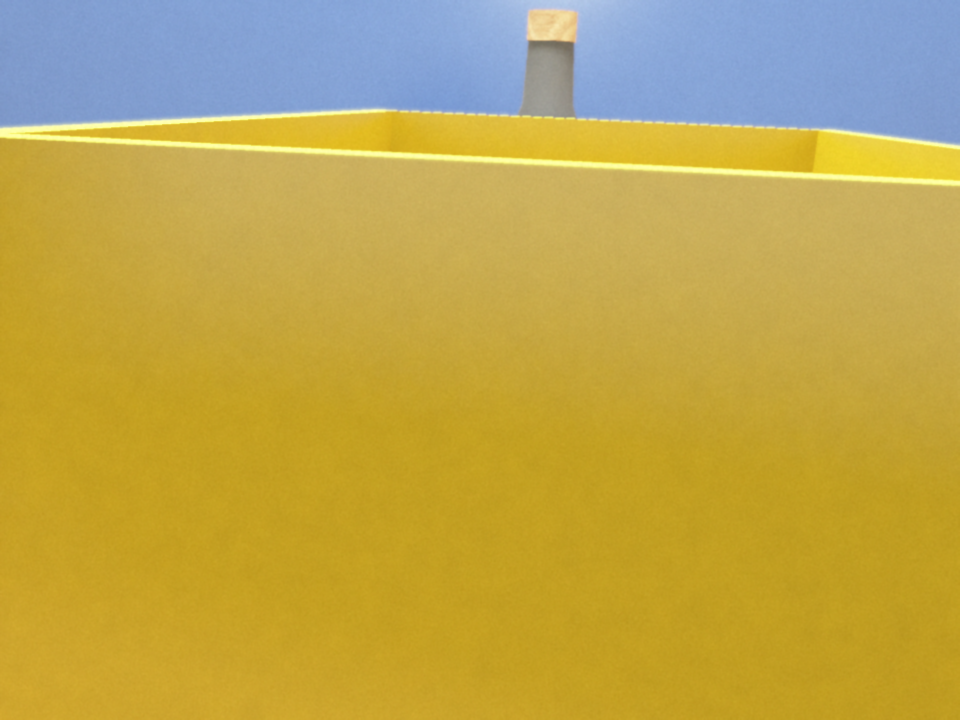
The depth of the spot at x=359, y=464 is 17.5 cm.
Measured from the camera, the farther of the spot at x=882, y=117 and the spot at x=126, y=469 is the spot at x=882, y=117.
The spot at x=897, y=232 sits 15.2 cm from the camera.
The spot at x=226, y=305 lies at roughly 16.9 cm from the camera.
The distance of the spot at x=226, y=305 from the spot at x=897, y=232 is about 12.0 cm.
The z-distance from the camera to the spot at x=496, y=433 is 17.0 cm.
